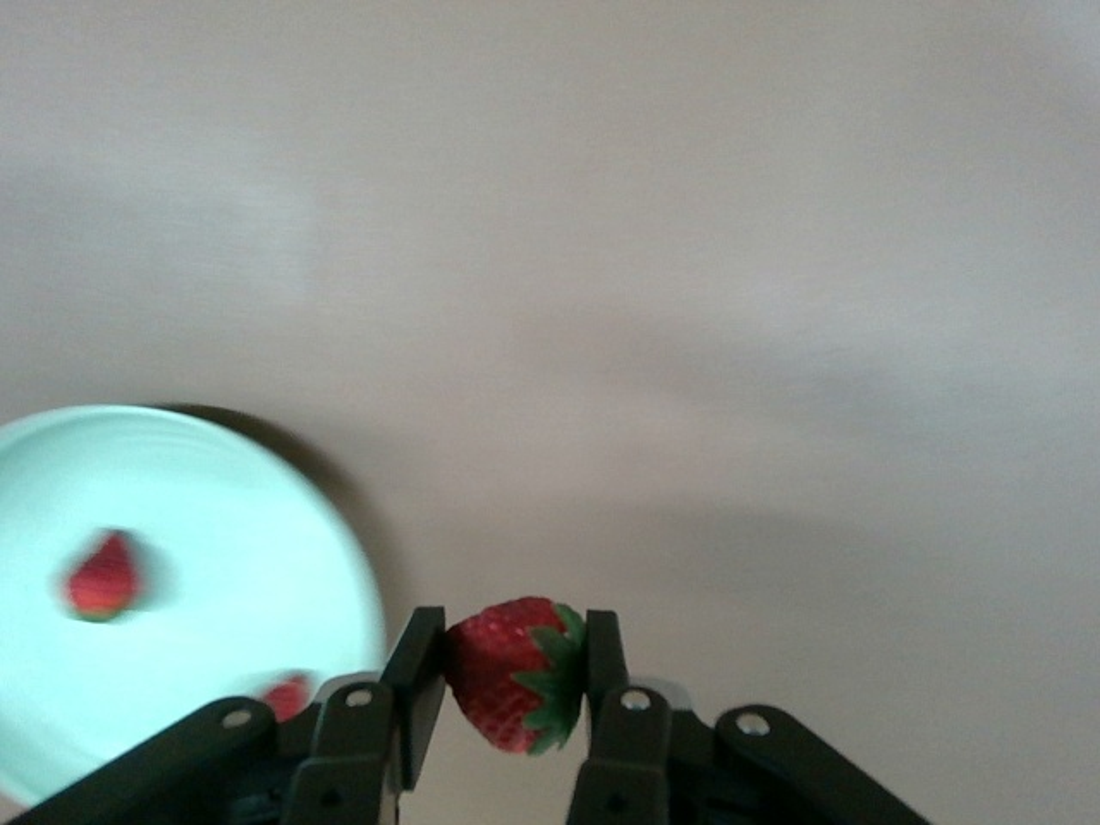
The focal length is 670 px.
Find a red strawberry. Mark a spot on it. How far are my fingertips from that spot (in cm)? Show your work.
Where the fingertips would meet: pixel (513, 671), depth ≈ 16.4 cm
Red strawberry: pixel (513, 674), depth ≈ 13.4 cm
Forward = object depth - fingertip depth = 13.4 - 16.4 = -3.0 cm
Right of the fingertips ≈ 0.2 cm
Down from the fingertips ≈ -1.1 cm
Total distance = √(forward² + right² + down²) = √((-3.0)² + 0.2² + (-1.1)²) = 3.2 cm
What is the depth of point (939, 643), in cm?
32.5
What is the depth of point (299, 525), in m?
0.295
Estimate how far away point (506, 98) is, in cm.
27.3
